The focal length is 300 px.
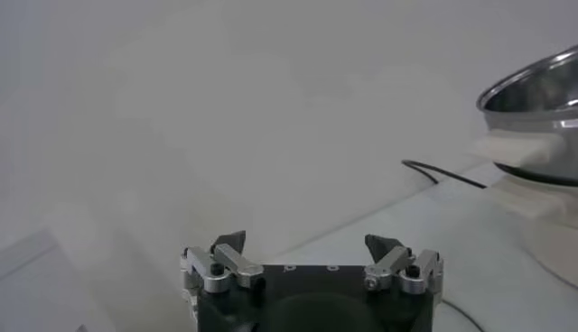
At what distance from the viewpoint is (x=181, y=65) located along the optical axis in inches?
22.69

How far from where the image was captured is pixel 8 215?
59.7 cm

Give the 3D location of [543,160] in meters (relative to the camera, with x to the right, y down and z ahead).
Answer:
(0.234, -0.007, 0.272)

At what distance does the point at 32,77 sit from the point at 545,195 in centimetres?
80.1

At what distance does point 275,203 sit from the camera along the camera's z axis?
26.14 inches

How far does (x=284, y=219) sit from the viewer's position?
67.6 cm

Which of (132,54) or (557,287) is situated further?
(132,54)

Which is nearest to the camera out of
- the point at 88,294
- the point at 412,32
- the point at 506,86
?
the point at 506,86

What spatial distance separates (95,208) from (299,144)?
44.9cm

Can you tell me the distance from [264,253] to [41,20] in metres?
0.63

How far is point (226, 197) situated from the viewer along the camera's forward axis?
0.65 meters

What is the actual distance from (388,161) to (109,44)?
2.022ft

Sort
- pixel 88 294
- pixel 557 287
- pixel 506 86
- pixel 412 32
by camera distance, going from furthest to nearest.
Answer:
pixel 412 32 → pixel 88 294 → pixel 506 86 → pixel 557 287

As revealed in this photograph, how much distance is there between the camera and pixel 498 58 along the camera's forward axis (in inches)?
25.56

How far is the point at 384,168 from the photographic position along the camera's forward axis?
26.66 inches

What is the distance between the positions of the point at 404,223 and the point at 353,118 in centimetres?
24.5

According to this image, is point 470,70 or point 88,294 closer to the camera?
point 88,294

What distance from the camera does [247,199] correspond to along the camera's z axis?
2.145ft

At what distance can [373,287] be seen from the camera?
141 millimetres

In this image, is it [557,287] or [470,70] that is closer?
[557,287]

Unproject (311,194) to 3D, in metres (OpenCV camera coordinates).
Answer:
(0.046, 0.061, 0.670)

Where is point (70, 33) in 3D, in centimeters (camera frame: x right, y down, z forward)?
(-40.4, -24.5, 54.1)

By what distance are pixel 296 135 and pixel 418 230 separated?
12.13 inches
